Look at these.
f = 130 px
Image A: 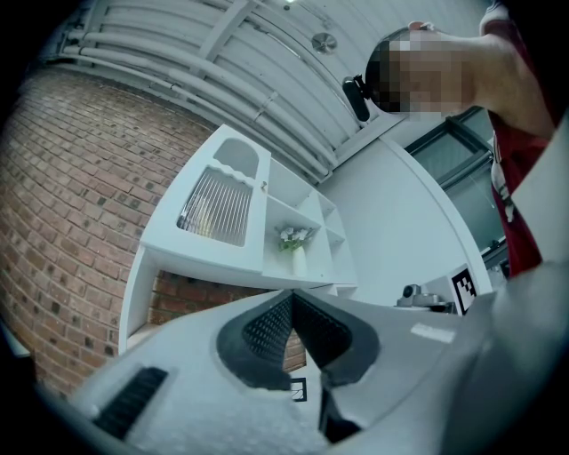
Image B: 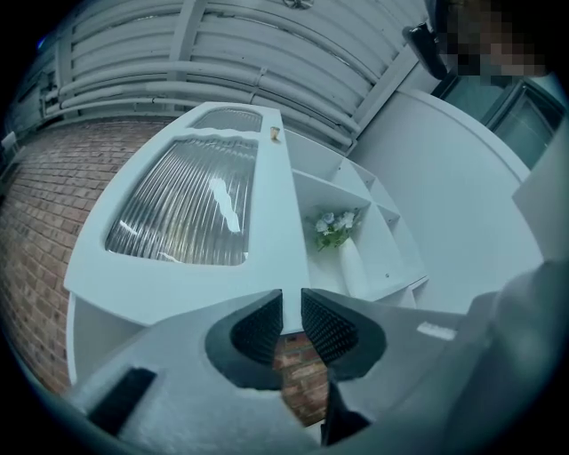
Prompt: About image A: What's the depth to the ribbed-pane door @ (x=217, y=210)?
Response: 37.6 cm.

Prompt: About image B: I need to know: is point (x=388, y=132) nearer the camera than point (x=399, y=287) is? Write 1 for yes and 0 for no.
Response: 0

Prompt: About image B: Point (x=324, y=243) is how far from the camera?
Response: 47.7 cm.

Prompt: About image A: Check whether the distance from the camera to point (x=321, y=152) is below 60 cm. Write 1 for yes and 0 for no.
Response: 0

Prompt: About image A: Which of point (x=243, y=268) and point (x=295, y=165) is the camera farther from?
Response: Point (x=295, y=165).

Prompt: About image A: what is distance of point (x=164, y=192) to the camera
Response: 50.7 cm.

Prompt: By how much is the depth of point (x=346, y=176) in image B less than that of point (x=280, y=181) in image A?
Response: 23.3 cm.

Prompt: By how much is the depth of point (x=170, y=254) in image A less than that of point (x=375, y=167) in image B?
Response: 85.6 cm.

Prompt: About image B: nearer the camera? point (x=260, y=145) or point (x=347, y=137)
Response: Point (x=260, y=145).

